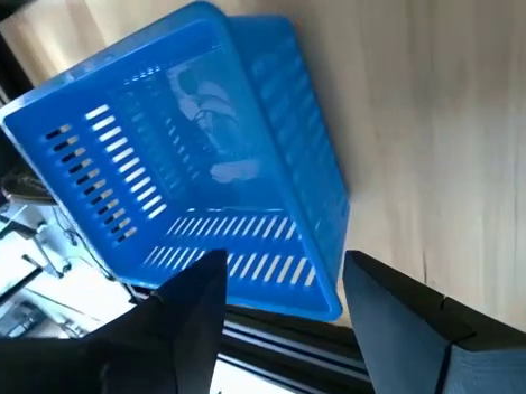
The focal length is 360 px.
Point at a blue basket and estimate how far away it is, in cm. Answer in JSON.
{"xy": [171, 139], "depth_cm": 21.2}
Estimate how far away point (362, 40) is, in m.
0.129
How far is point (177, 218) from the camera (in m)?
0.243
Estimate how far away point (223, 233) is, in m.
0.210
